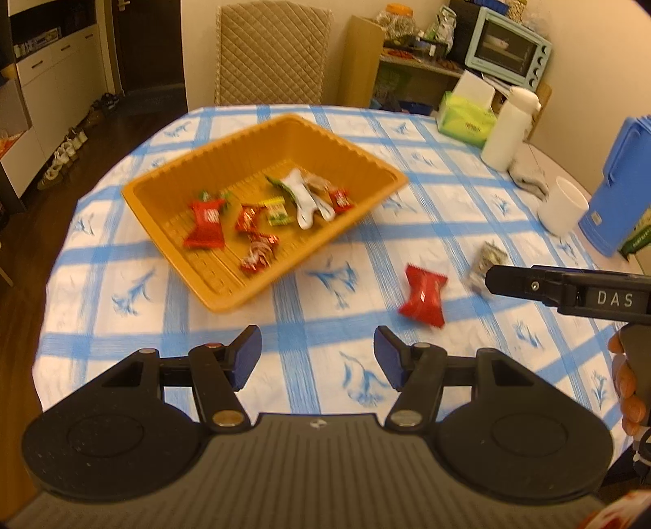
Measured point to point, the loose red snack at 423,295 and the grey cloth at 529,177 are 43.2 centimeters apart.
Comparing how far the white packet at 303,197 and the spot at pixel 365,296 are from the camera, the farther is the white packet at 303,197.
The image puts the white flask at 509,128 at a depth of 46.7 centimeters.
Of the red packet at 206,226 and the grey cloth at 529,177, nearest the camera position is the red packet.
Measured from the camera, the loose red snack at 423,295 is 28.6 centimeters away.
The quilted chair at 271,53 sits 94.9 centimeters from the camera.
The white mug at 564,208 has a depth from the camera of 38.9 centimeters.
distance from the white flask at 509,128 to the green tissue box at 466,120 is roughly 11.1 centimeters
